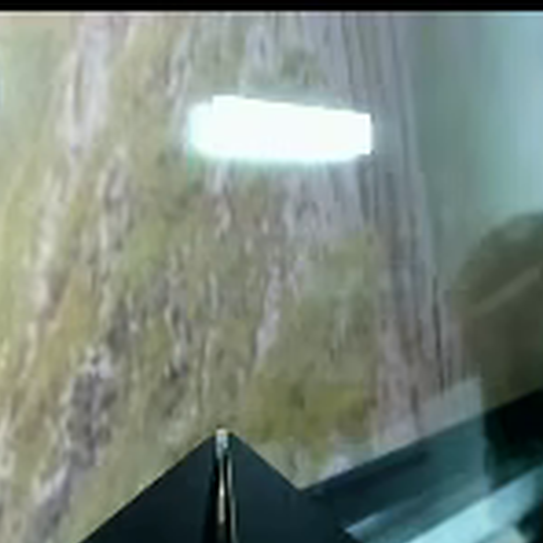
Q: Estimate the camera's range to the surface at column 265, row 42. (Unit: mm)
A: Its depth is about 516 millimeters.
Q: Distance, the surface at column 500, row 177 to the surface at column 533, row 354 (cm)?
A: Close to 18.4 centimeters.
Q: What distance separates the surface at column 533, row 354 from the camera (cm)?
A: About 84.7 centimeters.
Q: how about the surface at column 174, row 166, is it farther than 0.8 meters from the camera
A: No
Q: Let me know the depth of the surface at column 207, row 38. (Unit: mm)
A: About 475 millimeters.
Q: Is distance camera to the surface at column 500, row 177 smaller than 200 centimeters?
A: Yes
